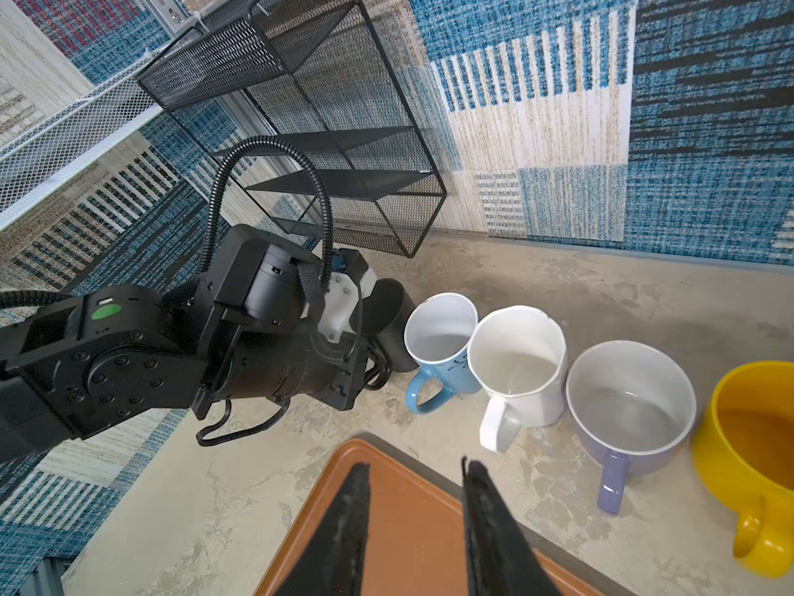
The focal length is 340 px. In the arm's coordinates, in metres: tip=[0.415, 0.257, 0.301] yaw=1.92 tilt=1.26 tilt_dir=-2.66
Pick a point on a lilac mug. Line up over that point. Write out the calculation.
Lilac mug: pixel (631, 408)
Where the gripper would land: (542, 583)
Offset right in the image ~ 0.118 m
Offset up in the image ~ 0.120 m
Image right, in the arm's axes = (cos(yaw), sin(yaw)) = (cos(1.92), sin(1.92)) = (-0.342, 0.940)
Image up, in the arm's axes = (-sin(yaw), cos(yaw)) = (-0.940, -0.342)
Move = offset right * image right + offset up * image up = 0.118 * (-0.342, 0.940) + 0.120 * (-0.940, -0.342) = (-0.153, 0.070) m
Goal = tip + move = (0.415, 0.257) + (-0.153, 0.070) = (0.262, 0.327) m
Distance to move = sqrt((-0.153)**2 + 0.070**2) = 0.168 m
Lined up before moving (within 0.02 m)? 0.168 >= 0.02, so no
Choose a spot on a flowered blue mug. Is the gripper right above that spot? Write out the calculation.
Flowered blue mug: pixel (442, 341)
Where the gripper would land: (542, 583)
Offset right in the image ~ -0.054 m
Offset up in the image ~ 0.214 m
Image right, in the arm's axes = (cos(yaw), sin(yaw)) = (cos(1.92), sin(1.92)) = (-0.342, 0.940)
Image up, in the arm's axes = (-sin(yaw), cos(yaw)) = (-0.940, -0.342)
Move = offset right * image right + offset up * image up = -0.054 * (-0.342, 0.940) + 0.214 * (-0.940, -0.342) = (-0.183, -0.124) m
Goal = tip + move = (0.415, 0.257) + (-0.183, -0.124) = (0.232, 0.133) m
Distance to move = sqrt((-0.183)**2 + (-0.124)**2) = 0.221 m
Lined up (within 0.02 m)? 0.221 >= 0.02, so no
